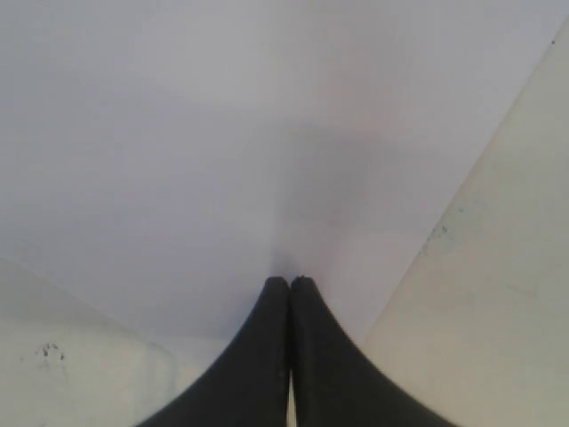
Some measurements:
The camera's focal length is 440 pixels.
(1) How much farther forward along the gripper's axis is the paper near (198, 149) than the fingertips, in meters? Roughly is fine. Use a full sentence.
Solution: The fingertips would draw level with the paper near (198, 149) after a forward move of 0.02 meters.
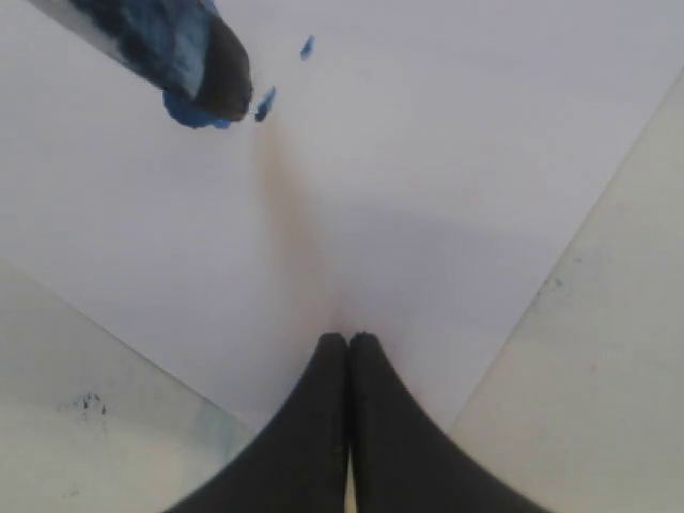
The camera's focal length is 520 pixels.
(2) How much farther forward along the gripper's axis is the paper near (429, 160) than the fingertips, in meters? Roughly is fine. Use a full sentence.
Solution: The fingertips would draw level with the paper near (429, 160) after a forward move of 0.03 meters.
